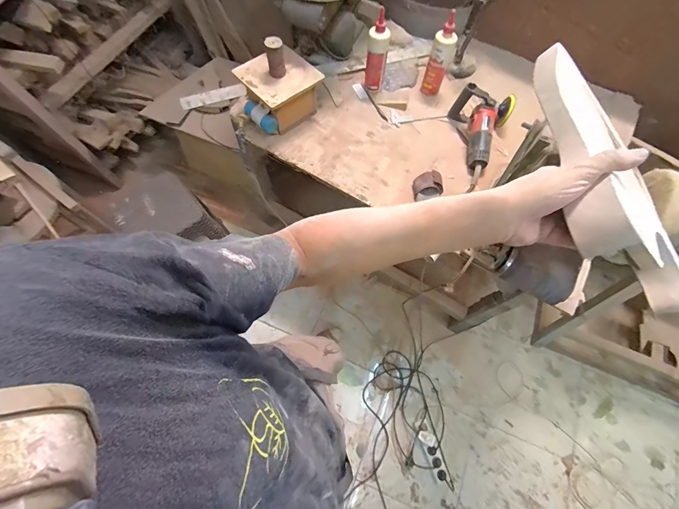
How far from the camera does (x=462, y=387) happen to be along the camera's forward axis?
4.366ft

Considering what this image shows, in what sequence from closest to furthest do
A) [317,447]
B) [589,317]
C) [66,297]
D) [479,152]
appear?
[66,297], [317,447], [479,152], [589,317]

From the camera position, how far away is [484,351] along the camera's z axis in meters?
1.381

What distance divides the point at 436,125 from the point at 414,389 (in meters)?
1.088

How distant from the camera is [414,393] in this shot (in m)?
1.339

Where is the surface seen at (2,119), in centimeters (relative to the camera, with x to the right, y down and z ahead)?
(-142.8, -57.2, 128.1)

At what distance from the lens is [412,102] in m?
1.040

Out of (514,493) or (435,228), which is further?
(514,493)

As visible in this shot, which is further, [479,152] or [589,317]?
[589,317]

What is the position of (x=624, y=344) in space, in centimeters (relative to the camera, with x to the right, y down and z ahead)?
(118.9, 37.7, 126.1)

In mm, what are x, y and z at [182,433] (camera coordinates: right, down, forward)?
(-88, 100, 169)

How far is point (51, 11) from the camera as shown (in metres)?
1.124

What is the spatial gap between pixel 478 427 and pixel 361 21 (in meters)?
1.746

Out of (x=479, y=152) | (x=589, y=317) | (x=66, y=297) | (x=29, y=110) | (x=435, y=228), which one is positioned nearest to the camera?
(x=66, y=297)

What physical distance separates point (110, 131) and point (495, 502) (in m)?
2.321

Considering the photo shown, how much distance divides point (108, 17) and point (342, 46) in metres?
1.156

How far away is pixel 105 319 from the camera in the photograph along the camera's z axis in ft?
0.534

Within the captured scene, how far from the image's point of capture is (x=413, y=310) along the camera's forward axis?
1.394 m

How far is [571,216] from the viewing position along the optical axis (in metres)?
0.290

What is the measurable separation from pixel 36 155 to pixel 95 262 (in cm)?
191.0

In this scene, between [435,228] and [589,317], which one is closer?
[435,228]

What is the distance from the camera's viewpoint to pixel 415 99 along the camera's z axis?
1052 mm

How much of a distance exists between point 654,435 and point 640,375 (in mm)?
236
